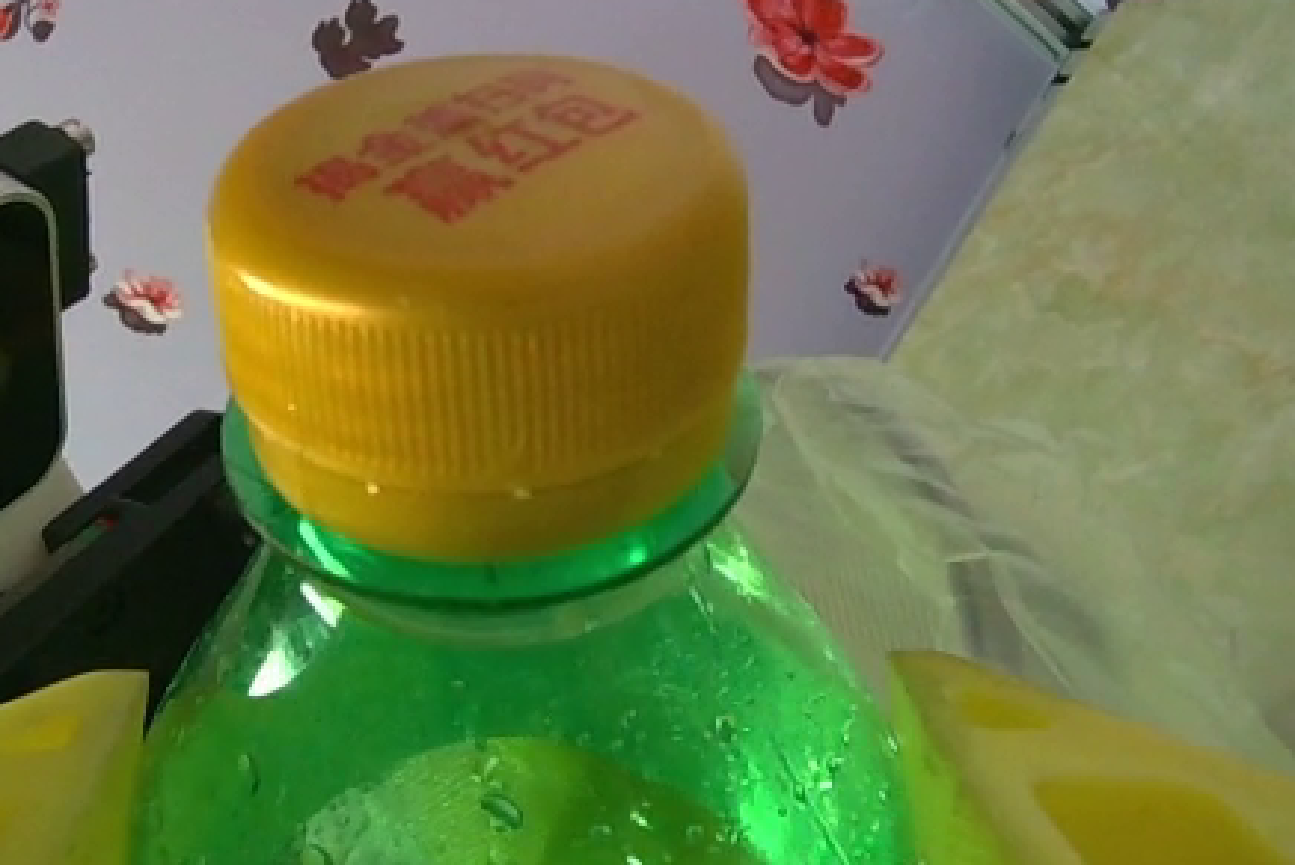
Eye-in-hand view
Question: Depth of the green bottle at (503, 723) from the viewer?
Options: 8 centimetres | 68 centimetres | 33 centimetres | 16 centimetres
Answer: 8 centimetres

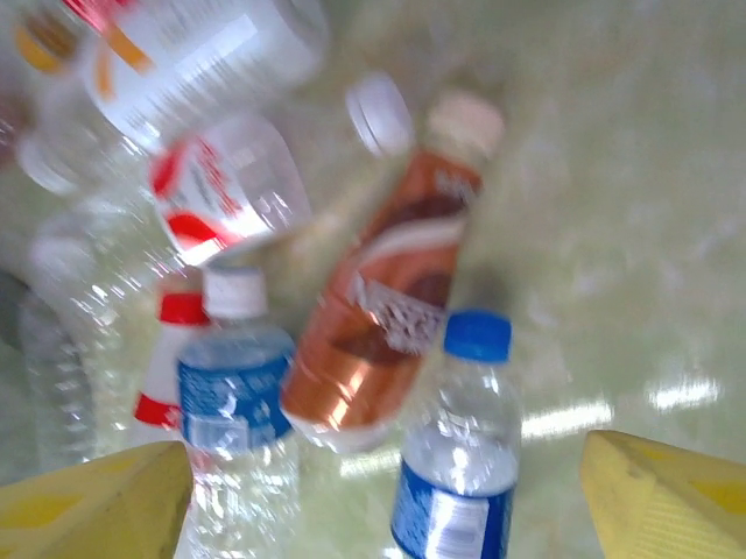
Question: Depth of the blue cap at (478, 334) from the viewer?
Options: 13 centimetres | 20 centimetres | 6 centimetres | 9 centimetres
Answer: 20 centimetres

